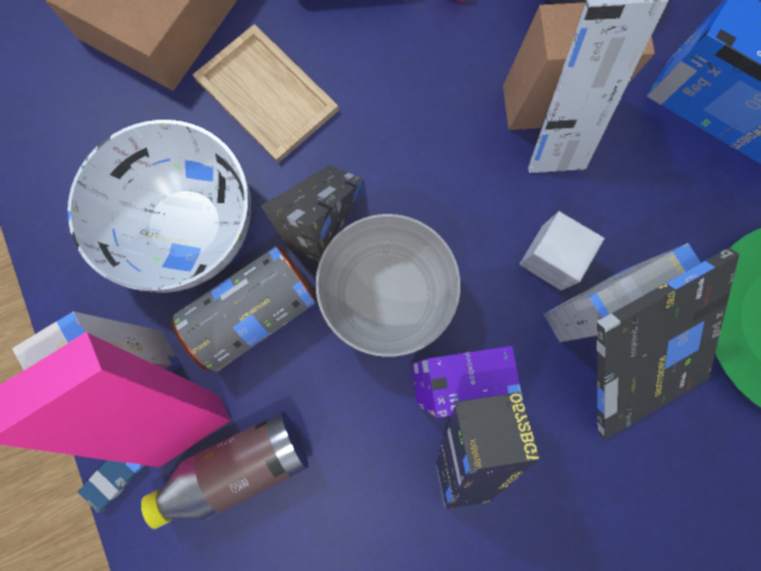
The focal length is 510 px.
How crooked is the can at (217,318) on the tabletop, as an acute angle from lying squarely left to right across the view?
36 deg.
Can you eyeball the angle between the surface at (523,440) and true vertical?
70 deg.
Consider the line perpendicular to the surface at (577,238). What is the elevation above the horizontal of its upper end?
90 deg.
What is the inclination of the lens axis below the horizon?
80 deg.
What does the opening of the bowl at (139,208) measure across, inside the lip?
15.7 cm.
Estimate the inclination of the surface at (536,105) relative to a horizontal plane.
90 deg.
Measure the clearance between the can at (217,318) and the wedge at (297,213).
0.7 cm.
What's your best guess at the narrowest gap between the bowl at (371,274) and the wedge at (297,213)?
0.7 cm.
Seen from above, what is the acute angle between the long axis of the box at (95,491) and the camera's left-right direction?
49 deg.
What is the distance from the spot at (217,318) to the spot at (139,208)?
16.8 cm.
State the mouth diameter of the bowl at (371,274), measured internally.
12.5 cm.
